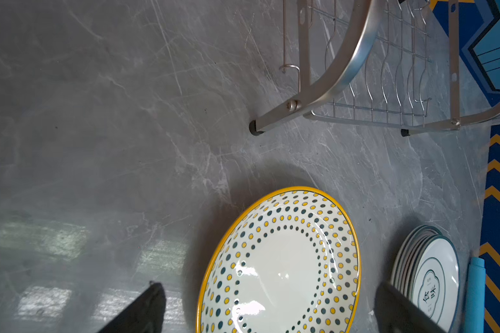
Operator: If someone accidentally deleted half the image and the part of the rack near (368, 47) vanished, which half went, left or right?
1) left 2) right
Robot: 2
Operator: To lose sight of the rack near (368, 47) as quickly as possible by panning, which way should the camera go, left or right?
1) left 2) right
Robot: 1
